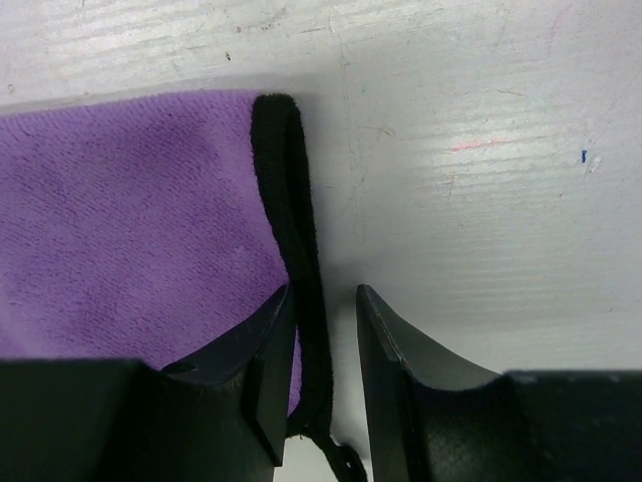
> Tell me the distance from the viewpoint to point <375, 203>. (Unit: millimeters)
About 134 millimeters.
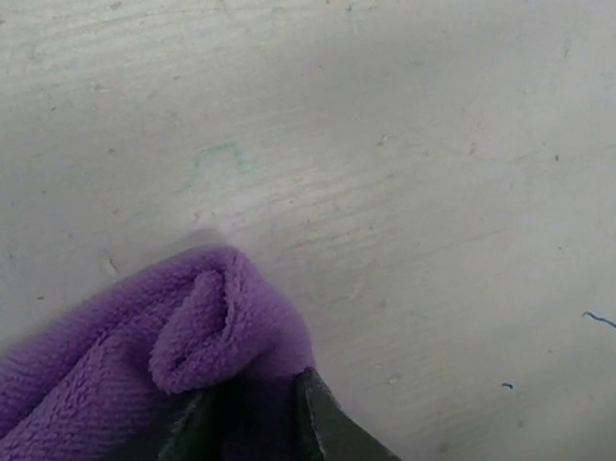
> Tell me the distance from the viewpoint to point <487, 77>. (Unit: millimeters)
About 166 millimeters.
